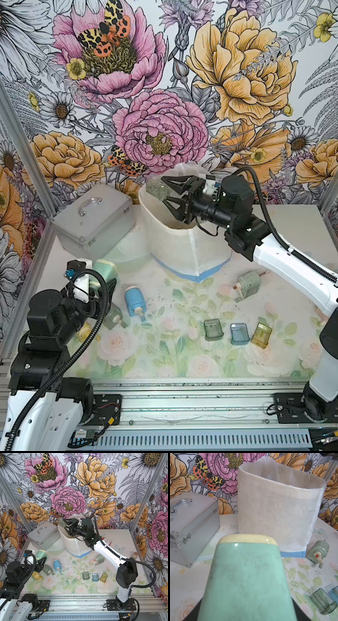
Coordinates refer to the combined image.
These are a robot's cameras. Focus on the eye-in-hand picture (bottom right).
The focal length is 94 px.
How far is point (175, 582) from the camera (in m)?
0.32
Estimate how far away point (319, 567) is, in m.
0.40
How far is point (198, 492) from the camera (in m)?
0.52
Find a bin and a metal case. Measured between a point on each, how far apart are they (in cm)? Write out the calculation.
Bin: pixel (275, 511), depth ≈ 24.7 cm
Metal case: pixel (174, 523), depth ≈ 28.8 cm
Gap across the image ≈ 29.9 cm
Depth gap = 28.8 - 24.7 = 4.1 cm
Straight-line distance = √(gap across the image² + depth gap²) = √(29.9² + 4.1²) = 30.2 cm
